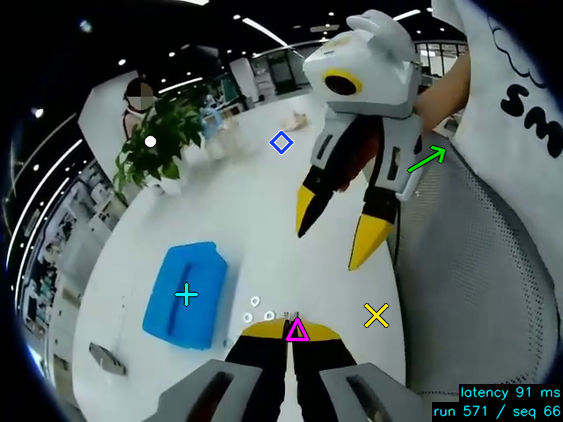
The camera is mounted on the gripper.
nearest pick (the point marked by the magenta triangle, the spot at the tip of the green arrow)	The point marked by the magenta triangle.
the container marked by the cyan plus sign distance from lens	0.28 metres.
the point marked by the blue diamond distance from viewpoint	0.59 metres.
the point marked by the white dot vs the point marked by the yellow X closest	The point marked by the yellow X.
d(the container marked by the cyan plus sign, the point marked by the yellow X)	0.31 metres.
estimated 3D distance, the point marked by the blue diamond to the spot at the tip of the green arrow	0.52 metres.
